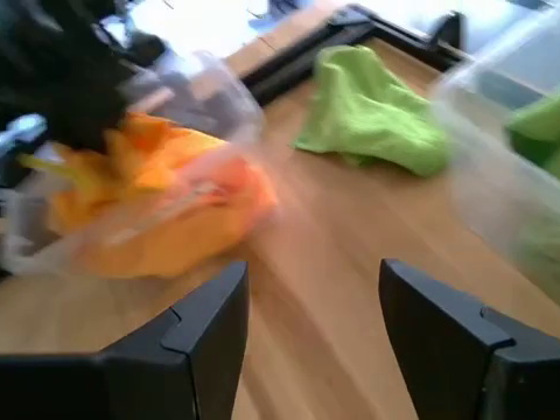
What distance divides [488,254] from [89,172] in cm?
37.1

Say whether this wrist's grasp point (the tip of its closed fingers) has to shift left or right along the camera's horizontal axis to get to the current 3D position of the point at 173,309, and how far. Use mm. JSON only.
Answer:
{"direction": "left", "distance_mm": 32}

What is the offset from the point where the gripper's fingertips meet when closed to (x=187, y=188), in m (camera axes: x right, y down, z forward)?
(-0.095, -0.038, 0.232)

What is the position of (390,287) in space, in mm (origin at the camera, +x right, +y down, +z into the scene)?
(28, 20, 97)

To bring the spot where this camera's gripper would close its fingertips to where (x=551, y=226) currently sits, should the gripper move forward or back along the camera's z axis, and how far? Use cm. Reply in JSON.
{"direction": "forward", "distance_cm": 14.6}

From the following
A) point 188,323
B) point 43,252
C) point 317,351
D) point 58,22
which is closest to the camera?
point 188,323

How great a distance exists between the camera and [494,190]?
0.282m

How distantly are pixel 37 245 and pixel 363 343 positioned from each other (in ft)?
1.027

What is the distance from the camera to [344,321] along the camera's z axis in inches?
14.01

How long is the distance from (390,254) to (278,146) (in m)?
0.222

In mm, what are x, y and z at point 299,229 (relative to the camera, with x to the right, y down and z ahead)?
(22, 22, 430)

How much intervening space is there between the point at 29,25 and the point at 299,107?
35.0 centimetres

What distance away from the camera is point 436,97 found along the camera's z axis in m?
0.274

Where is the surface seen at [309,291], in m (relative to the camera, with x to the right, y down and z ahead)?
(0.030, 0.082, 0.385)

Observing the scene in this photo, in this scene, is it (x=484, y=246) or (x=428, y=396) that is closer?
(x=428, y=396)

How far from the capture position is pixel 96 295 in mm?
469

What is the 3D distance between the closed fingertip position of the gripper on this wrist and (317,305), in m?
0.276

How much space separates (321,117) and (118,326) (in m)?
0.351

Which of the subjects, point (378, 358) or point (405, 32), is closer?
point (378, 358)

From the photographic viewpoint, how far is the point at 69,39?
0.921 feet

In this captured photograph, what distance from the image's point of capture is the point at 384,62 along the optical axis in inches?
21.39

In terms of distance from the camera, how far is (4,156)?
0.301m

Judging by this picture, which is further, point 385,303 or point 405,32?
point 405,32

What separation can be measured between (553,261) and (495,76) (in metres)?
0.148

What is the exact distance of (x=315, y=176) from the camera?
1.527 feet

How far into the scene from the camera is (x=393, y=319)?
0.094 meters

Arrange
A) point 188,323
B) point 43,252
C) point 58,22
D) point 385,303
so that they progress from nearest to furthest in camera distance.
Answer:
point 188,323, point 385,303, point 58,22, point 43,252
